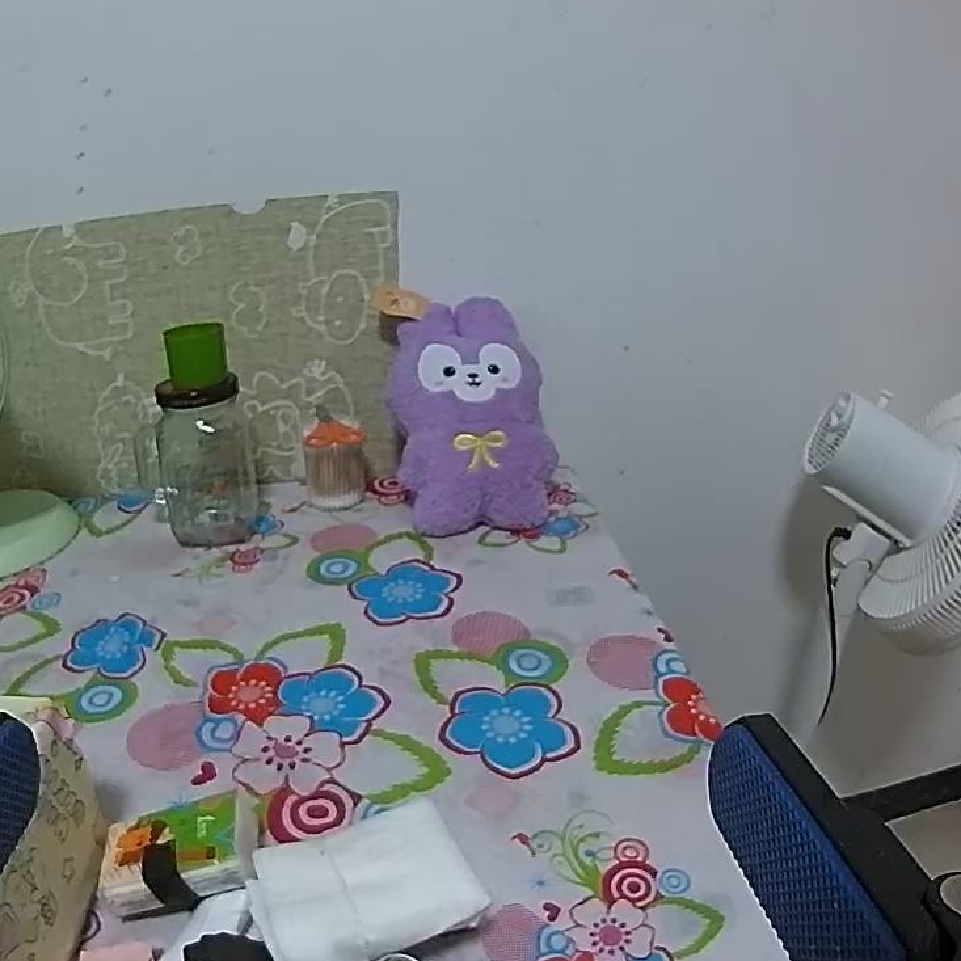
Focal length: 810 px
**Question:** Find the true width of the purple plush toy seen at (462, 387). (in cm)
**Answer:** 12.2 cm

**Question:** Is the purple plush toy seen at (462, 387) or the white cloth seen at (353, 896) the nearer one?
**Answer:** the white cloth

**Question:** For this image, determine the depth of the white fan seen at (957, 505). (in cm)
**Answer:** 63.3 cm

